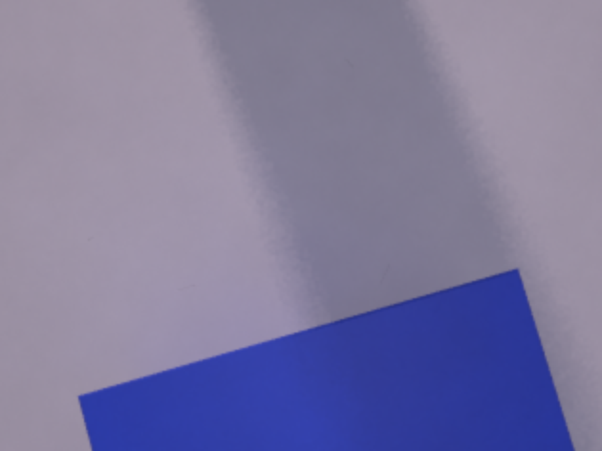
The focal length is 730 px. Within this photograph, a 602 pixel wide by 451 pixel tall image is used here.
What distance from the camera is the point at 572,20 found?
0.297 metres

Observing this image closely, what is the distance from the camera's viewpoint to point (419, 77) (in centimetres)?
29.4

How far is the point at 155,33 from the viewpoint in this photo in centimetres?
29.9

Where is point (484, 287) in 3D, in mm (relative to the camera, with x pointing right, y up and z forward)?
(53, -18, 208)

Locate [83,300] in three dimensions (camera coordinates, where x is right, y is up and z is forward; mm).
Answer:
(-84, -29, 283)

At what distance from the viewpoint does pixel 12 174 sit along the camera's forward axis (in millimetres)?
291

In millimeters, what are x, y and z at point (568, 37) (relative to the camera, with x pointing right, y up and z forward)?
(108, 76, 296)

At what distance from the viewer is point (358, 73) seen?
295 mm

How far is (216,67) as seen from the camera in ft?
0.972

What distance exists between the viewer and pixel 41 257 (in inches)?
11.27

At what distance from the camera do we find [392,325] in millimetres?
207

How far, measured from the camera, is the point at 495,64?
0.295 metres
